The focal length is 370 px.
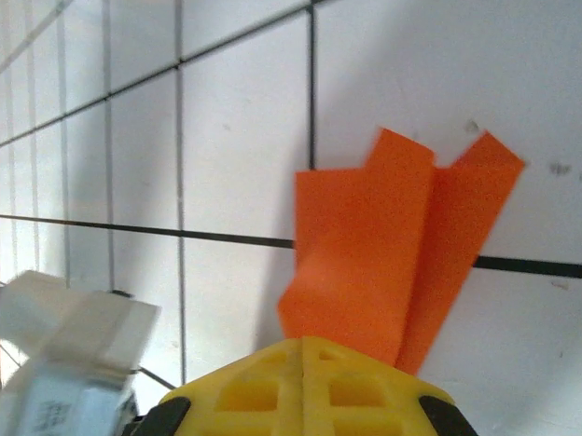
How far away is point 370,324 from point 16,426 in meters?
0.114

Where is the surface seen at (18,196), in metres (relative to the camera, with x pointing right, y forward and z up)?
(-0.347, 0.467, 0.028)

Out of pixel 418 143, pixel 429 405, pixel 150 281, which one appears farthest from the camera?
pixel 150 281

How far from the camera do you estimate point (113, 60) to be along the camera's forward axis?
27.5 centimetres

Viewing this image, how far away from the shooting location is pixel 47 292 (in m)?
0.126

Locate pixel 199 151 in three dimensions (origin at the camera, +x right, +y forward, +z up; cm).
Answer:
(-5.1, 20.7, 3.7)

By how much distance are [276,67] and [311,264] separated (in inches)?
3.51

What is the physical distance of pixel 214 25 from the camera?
0.638 ft

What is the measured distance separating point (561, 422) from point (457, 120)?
91mm

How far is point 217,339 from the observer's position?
0.659ft

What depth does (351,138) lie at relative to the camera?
0.142 metres

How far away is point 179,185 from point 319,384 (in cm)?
17.6

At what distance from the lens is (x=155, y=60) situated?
236 millimetres

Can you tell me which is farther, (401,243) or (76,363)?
(401,243)

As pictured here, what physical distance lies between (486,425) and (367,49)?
133mm

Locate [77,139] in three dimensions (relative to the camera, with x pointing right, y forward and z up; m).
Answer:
(-0.189, 0.326, 0.070)

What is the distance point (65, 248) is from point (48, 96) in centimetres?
15.7

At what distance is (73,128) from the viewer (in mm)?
334

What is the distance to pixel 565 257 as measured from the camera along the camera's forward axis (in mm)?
98

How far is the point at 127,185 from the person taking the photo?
265 mm

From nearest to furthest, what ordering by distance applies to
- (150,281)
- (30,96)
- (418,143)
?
(418,143) < (150,281) < (30,96)

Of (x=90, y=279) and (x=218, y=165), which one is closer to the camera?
(x=218, y=165)

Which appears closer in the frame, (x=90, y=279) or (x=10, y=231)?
(x=90, y=279)
